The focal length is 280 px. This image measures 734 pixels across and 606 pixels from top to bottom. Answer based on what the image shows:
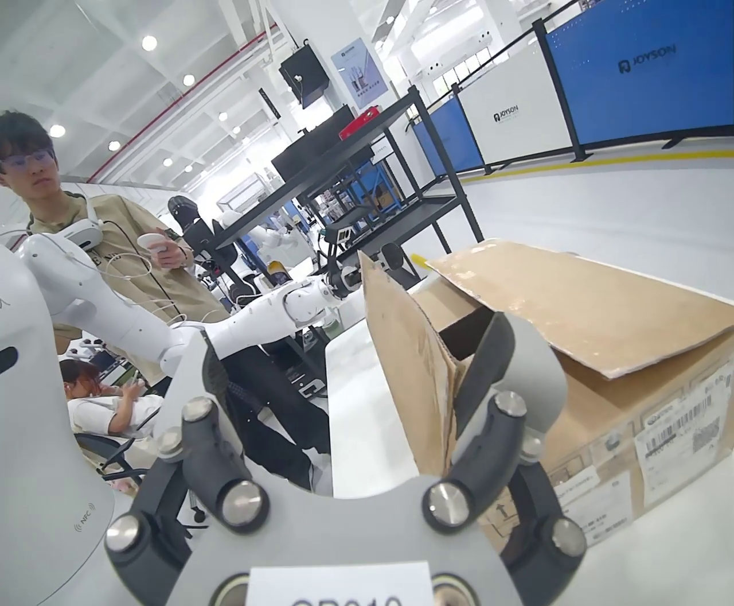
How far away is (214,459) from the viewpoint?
0.068 meters

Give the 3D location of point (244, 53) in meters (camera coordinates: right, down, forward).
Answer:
(-1.868, -4.111, 4.260)

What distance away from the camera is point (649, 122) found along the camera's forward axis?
1.708 m

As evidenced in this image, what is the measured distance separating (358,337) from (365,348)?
0.196 feet

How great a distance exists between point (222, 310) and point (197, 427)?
40.44 inches

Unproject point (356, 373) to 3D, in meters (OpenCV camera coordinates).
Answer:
(-0.006, 0.152, 0.600)

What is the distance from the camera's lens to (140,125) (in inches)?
177.59

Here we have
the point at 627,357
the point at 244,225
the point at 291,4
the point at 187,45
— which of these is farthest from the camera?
the point at 187,45

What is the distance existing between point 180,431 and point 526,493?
98 millimetres

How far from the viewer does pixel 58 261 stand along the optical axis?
41.8 centimetres

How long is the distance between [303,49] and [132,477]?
3.930 meters

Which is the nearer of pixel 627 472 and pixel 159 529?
pixel 159 529

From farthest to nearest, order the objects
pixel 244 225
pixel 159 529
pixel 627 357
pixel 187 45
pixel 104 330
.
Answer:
pixel 187 45
pixel 244 225
pixel 104 330
pixel 627 357
pixel 159 529

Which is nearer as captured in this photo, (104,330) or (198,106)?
(104,330)

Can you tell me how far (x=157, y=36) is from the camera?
353.5 centimetres

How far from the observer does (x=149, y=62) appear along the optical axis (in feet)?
12.254

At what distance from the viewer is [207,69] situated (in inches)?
176.02

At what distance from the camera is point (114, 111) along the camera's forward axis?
13.335ft

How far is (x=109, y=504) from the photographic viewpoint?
1.169 feet

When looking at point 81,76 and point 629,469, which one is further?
point 81,76

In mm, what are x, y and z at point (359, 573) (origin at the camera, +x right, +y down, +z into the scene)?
(0, 46, 47)

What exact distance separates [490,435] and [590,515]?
0.221 meters

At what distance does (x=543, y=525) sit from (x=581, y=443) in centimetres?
13.2
